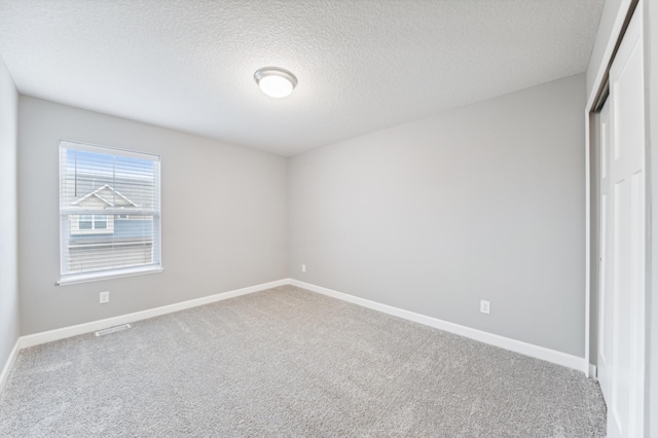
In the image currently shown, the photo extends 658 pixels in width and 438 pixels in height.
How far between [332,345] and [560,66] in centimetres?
304

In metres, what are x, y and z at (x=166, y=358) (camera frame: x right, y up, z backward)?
(-1.44, -1.23, -2.30)

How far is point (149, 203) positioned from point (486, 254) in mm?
3973

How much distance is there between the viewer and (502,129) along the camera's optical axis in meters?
2.48

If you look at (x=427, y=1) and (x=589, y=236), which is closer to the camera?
(x=427, y=1)

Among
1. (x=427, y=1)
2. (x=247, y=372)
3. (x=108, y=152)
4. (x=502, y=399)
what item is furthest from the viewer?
(x=108, y=152)

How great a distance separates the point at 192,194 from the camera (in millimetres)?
3623

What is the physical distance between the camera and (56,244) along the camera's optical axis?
8.72ft

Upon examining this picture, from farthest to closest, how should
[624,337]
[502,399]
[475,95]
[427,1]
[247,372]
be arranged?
1. [475,95]
2. [247,372]
3. [502,399]
4. [427,1]
5. [624,337]

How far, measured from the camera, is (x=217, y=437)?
1.47m

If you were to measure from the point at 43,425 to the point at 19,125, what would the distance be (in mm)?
2604

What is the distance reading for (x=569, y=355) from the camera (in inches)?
84.1

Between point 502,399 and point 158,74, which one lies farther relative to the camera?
point 158,74

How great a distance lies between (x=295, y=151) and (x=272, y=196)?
34.9 inches

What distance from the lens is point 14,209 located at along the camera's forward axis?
2354 mm

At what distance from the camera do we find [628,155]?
114 cm

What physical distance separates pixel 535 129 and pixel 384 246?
196 centimetres

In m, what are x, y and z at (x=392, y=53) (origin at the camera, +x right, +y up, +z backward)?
(0.46, 1.20, -1.89)

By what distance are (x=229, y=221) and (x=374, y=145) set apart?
96.3 inches

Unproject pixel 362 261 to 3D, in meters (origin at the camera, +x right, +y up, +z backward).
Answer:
(0.47, -0.61, -3.68)

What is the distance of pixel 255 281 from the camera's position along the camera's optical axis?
14.2 feet

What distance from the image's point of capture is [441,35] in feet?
5.59
